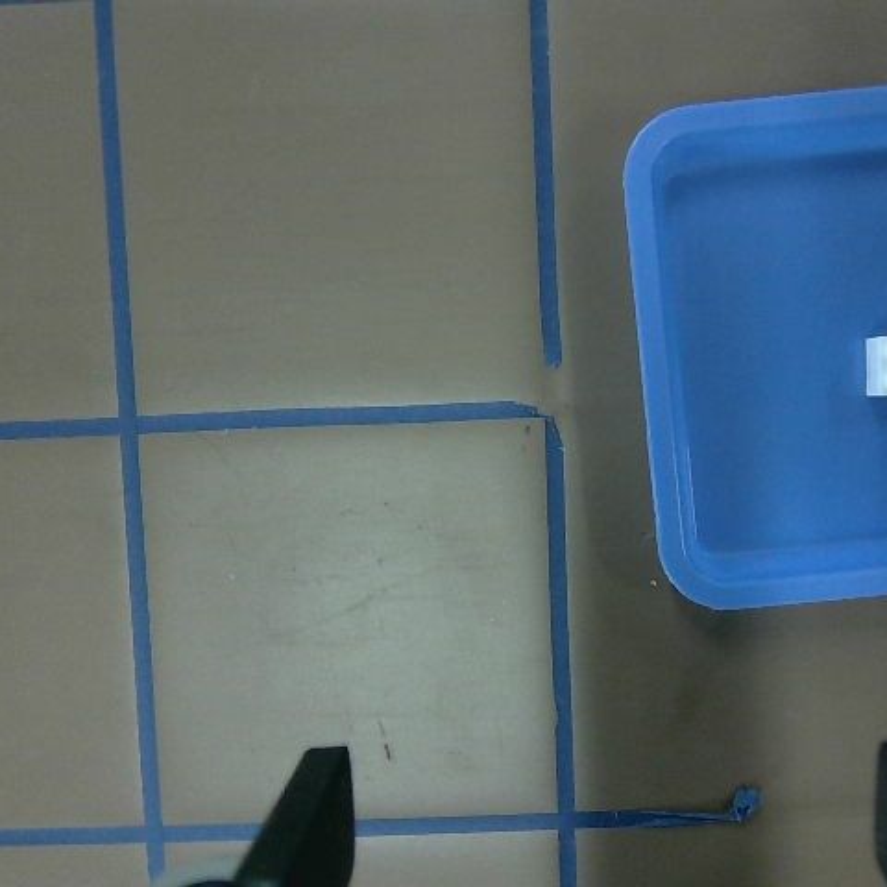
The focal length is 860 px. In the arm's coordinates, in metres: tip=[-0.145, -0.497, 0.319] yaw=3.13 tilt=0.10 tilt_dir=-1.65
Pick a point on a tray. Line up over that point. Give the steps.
Tray: at (802, 226)
Where the gripper would land: (575, 537)
Offset right in the picture ≈ 0.130 m
Offset up in the picture ≈ 0.174 m
Picture right, in the arm's axes = (cos(yaw), sin(yaw)) = (cos(3.13), sin(3.13)) = (-1.000, 0.012)
Picture up, in the arm's axes = (-sin(yaw), cos(yaw)) = (-0.012, -1.000)
Move = offset right * picture right + offset up * picture up = 0.130 * (-1.000, 0.012) + 0.174 * (-0.012, -1.000) = (-0.132, -0.172) m
Target = tip + move = (-0.145, -0.497) + (-0.132, -0.172) = (-0.277, -0.669) m
Length of the move = sqrt((-0.132)^2 + (-0.172)^2) = 0.217 m
Lined up to begin with (within 0.02 m)? 0.217 >= 0.02, so no
